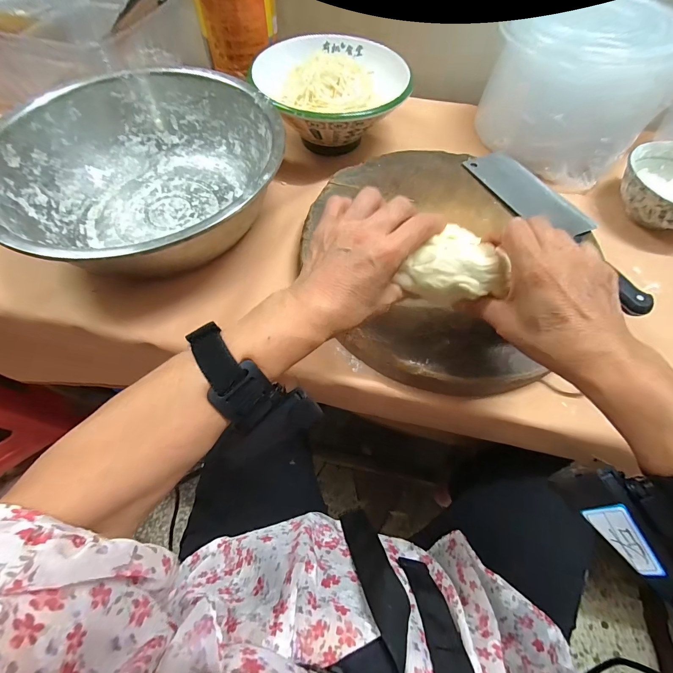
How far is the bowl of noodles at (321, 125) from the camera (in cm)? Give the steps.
Edge pixels: (272, 45), (357, 146)
Physical size ≈ 20.9 cm
Size in pixels = sqrt((357 - 272)^2 + (146 - 45)^2) = 132 px
Focal length ≈ 330 px
Distance from the camera = focal length * physical size / size in pixels = 330 * 20.9 / 132 = 52.2 cm
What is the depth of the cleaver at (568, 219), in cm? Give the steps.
Edge pixels: (481, 156), (654, 305)
Physical size ≈ 28.7 cm
Size in pixels = sqrt((654 - 481)^2 + (305 - 156)^2) = 228 px
Distance from the camera = focal length * physical size / size in pixels = 330 * 28.7 / 228 = 41.5 cm
